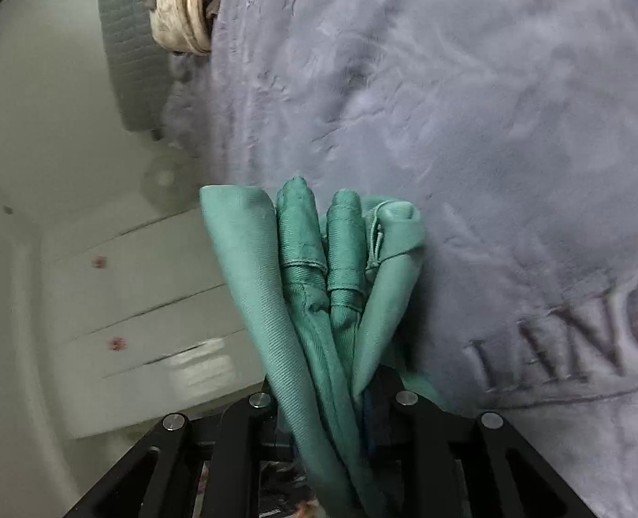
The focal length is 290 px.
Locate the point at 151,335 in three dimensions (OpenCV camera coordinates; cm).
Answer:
(-117.5, 51.5, 168.9)

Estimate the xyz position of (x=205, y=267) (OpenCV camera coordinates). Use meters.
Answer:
(-0.837, 0.057, 1.984)

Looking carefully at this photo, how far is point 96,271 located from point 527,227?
2476 mm

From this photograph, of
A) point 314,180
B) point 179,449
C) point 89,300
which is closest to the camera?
point 179,449

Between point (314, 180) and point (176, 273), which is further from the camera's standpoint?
point (176, 273)

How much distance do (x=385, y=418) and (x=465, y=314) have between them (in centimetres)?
6.1

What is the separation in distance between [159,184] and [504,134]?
7.247 ft

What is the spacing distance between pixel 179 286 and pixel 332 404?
207.1 cm

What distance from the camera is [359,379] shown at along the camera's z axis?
0.08 metres

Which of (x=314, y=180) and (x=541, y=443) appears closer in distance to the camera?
(x=541, y=443)

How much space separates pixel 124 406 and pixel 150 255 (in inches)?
45.04

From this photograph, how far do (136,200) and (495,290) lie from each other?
258.2 cm

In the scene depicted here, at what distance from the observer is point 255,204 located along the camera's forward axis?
0.09 m

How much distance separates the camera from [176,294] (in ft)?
6.07

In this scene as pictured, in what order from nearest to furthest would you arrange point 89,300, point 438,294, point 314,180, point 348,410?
1. point 348,410
2. point 438,294
3. point 314,180
4. point 89,300

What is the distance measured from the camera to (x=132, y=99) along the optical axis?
47.42 inches

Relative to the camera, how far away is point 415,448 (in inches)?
2.18

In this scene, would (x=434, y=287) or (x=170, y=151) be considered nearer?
(x=434, y=287)

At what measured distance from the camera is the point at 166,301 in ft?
5.94

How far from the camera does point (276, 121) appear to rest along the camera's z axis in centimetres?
25.6

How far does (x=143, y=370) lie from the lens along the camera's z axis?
5.169ft

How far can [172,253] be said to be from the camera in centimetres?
196.2

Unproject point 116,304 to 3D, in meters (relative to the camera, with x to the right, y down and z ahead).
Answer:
(-1.494, 0.312, 1.698)
